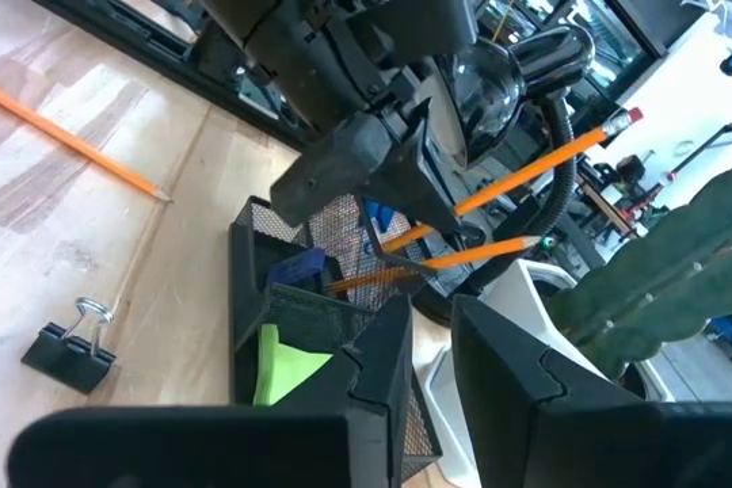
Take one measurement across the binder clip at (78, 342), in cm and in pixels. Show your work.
Physical span ~ 3.2 cm
Endpoints: (47, 325), (112, 361)
Span in the image = sqrt((112 - 47)**2 + (361 - 325)**2) = 74 px
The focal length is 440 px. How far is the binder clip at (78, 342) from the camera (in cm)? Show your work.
Depth = focal length * physical span / span in the image = 440 * 3.2 / 74 = 19.0 cm
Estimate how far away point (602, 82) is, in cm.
473.0
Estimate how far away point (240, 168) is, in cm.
42.9
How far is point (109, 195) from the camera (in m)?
0.30
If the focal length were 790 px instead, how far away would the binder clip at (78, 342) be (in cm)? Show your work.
Depth = focal length * physical span / span in the image = 790 * 3.2 / 74 = 34.2 cm
